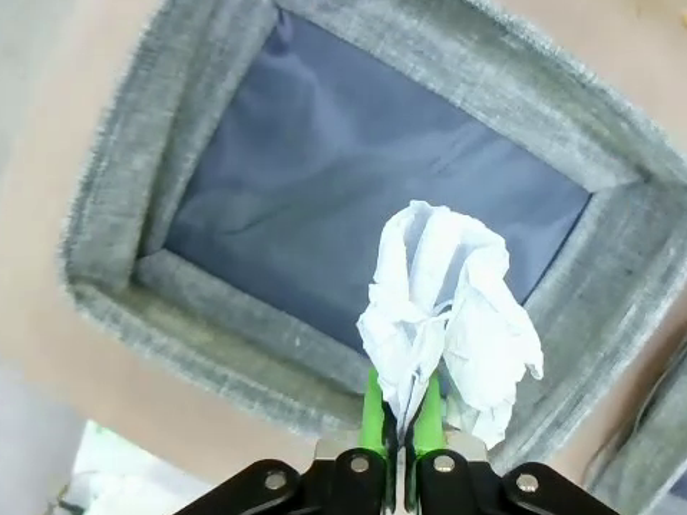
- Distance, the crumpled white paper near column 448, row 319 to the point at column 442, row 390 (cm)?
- roughly 2.5 centimetres
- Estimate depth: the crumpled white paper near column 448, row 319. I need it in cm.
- roughly 13.4 centimetres
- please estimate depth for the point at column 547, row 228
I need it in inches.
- roughly 11.7 inches
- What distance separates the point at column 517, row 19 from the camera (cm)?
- roughly 19.6 centimetres
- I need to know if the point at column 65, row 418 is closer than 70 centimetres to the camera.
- no
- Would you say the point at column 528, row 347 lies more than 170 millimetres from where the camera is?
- no
